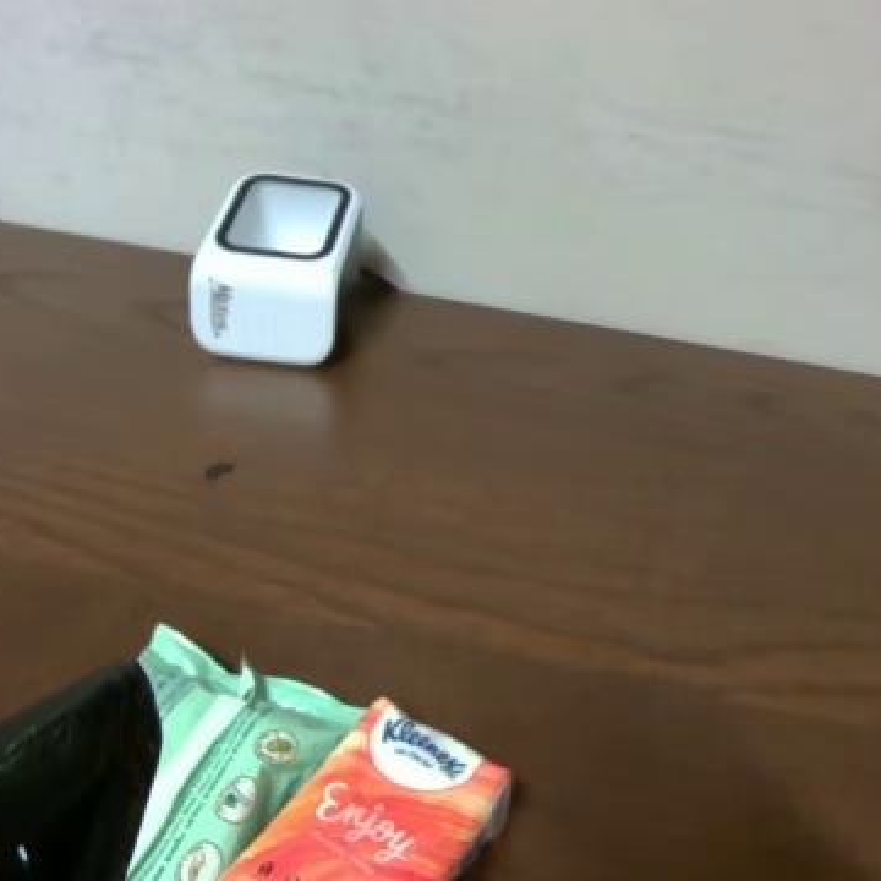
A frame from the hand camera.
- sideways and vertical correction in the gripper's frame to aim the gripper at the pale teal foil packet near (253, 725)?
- left by 88 millimetres, down by 107 millimetres
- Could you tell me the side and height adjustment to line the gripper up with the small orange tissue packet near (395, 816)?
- left by 41 millimetres, down by 114 millimetres
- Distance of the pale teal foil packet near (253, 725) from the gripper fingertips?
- approximately 176 millimetres
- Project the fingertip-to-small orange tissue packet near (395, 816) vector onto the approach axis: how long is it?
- approximately 82 millimetres
